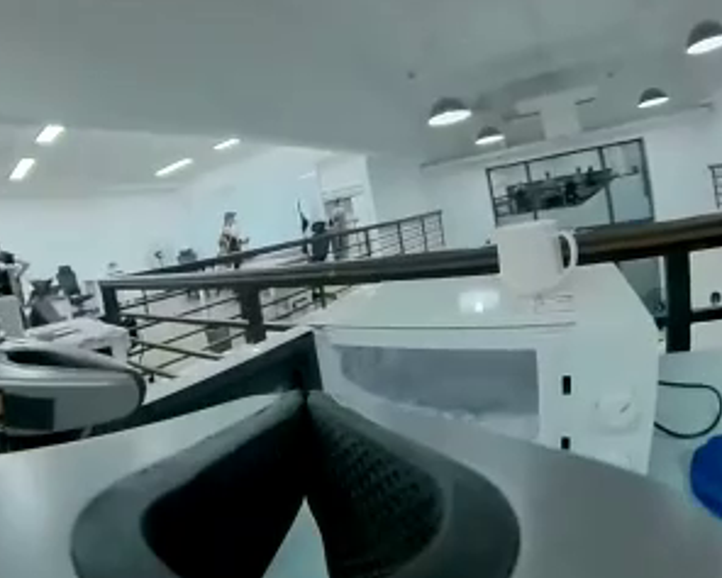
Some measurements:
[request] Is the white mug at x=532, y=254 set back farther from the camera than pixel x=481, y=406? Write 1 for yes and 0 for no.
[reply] 0
